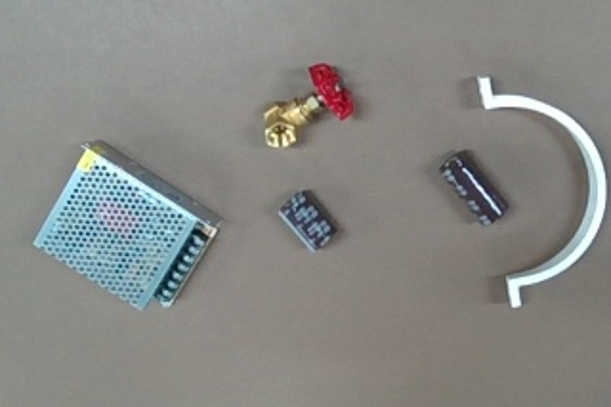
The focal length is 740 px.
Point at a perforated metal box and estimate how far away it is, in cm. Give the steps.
Pixel: (121, 224)
Opposite edges: (64, 190), (192, 270)
Size in the image = √((192 - 64)² + (270 - 190)²) = 151 px
True size ≈ 12.6 cm
Depth = focal length · true size / size in the image = 740 · 12.6 / 151 = 61.7 cm
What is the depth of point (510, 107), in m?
0.630
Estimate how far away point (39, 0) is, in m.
0.627
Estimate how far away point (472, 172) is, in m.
0.618
